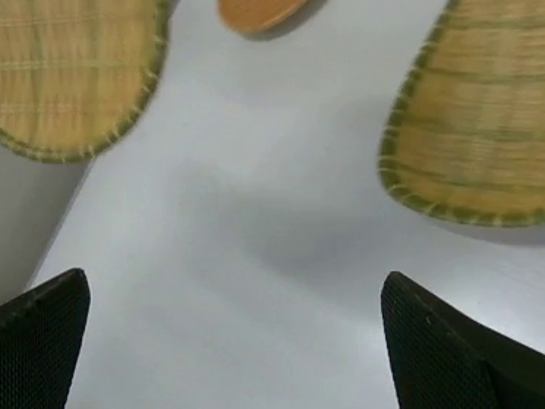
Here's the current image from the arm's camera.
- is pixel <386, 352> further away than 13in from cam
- yes
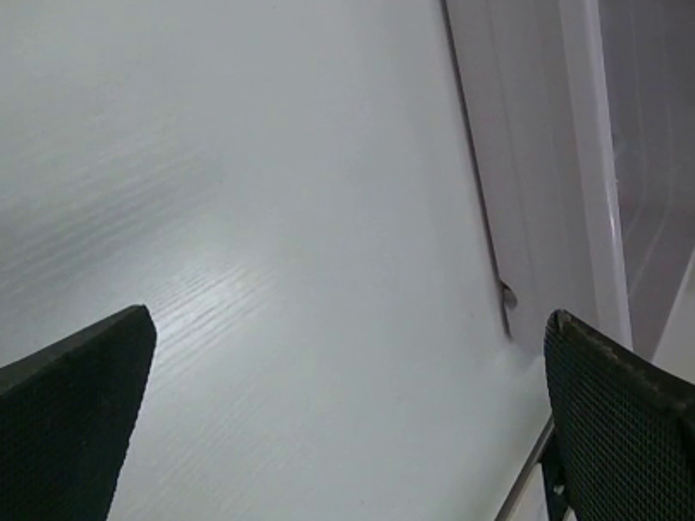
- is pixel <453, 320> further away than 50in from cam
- no
